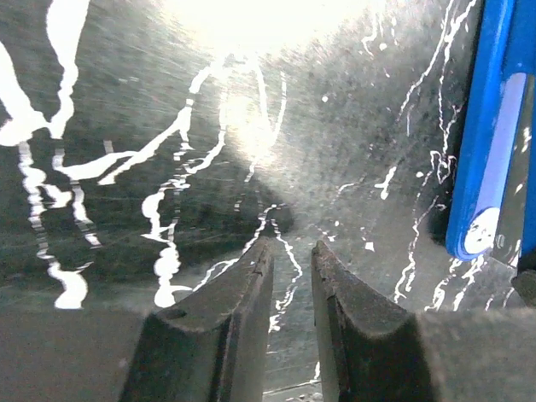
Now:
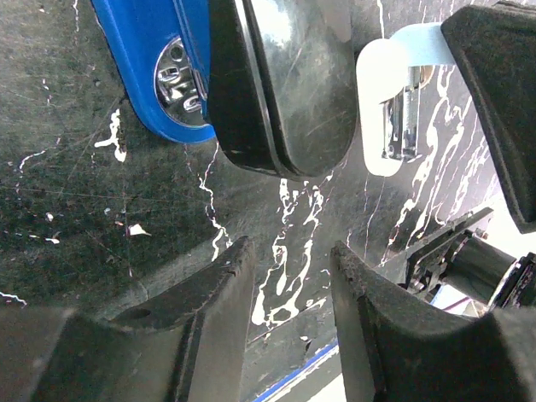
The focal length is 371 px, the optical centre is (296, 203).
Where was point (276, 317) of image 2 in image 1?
hidden
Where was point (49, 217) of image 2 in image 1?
[336, 223]
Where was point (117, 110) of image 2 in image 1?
[394, 167]
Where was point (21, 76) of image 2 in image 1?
[364, 141]
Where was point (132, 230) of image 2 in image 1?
[368, 246]
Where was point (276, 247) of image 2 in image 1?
[438, 290]
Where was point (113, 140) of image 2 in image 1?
[385, 185]
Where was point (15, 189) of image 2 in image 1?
[332, 202]
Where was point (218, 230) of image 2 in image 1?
[410, 263]
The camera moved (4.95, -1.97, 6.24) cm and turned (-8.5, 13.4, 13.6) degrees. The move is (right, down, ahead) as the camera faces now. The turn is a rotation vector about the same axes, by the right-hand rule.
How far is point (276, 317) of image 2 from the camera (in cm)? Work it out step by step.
Match in image 1: hidden, so can't triangulate
Depth by eye ≈ 22.0 cm
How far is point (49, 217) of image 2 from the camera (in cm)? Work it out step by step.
Match in image 1: (336, 223)
Lens distortion: small
Corrected for the turn = (336, 223) rotated by (8.5, -13.4, -13.6) degrees = (246, 168)
Parallax in x = 246 - 49 = 197 px
Pixels from centre = 246 - 296 = -50 px
Depth = (focal length × move right - pixels from centre × move ahead) / parallax = (371 × 4.95 - (-50) × 6.24) / 197 = (1836.45 - (-312)) / 197 = 2148.45 / 197 = 10.9 cm
